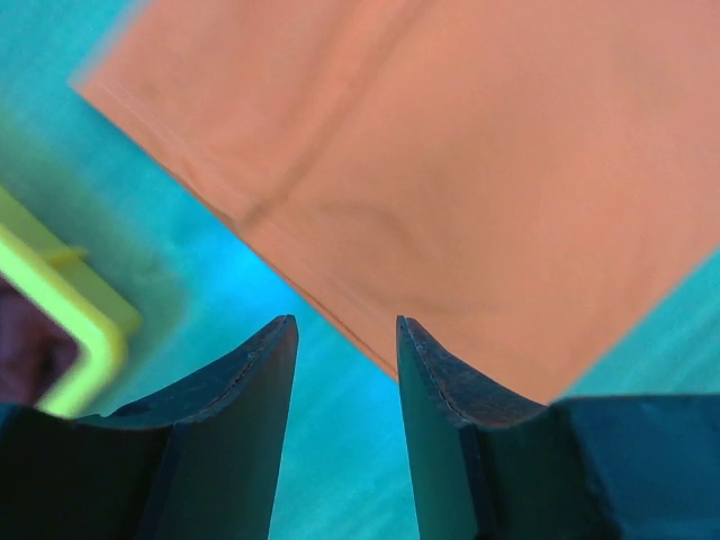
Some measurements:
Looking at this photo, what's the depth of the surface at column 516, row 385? 26.5 centimeters
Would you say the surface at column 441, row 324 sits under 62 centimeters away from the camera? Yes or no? Yes
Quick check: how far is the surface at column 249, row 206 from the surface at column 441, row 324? 13.0 centimeters
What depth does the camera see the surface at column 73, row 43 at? 23.3 centimeters
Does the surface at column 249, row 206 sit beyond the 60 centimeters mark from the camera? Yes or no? No
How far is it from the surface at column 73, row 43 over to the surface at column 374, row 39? 16.1 centimeters
